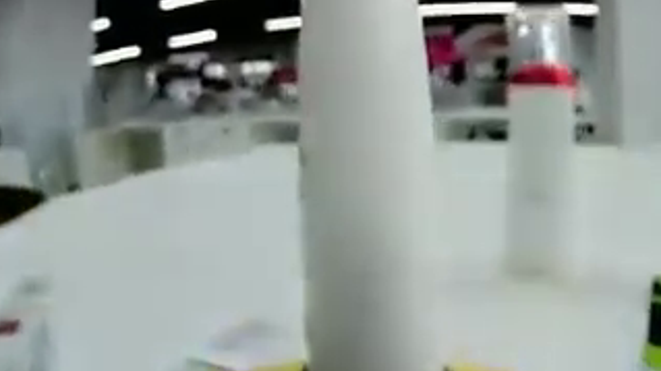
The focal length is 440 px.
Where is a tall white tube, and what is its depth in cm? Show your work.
Location: (369, 133)
Edges: (301, 97), (427, 93)
Size in the image = √((427 − 301)² + (97 − 93)²) = 126 px
Actual size ≈ 2.7 cm
Depth = focal length × actual size ÷ size in the image = 440 × 2.7 ÷ 126 = 9.4 cm
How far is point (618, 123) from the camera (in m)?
2.380
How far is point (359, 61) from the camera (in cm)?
8.8
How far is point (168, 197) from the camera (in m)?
0.546
